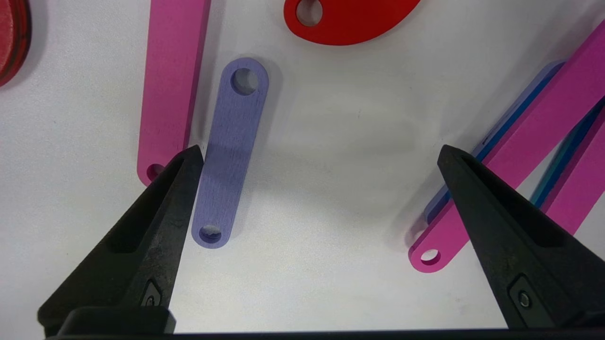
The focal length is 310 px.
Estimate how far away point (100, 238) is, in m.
0.146
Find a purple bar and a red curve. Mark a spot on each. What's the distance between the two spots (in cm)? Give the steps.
Purple bar: pixel (229, 158), depth ≈ 12.9 cm
Red curve: pixel (349, 18), depth ≈ 10.7 cm
Offset in the image plane ≈ 6.8 cm
Depth offset = 12.9 - 10.7 = 2.2 cm
Distance = √(offset in the image plane² + depth offset²) = √(6.8² + 2.2²) = 7.1 cm
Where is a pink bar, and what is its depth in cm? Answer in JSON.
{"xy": [171, 80], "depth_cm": 11.3}
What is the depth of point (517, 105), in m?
0.125
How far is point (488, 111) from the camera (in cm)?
12.8
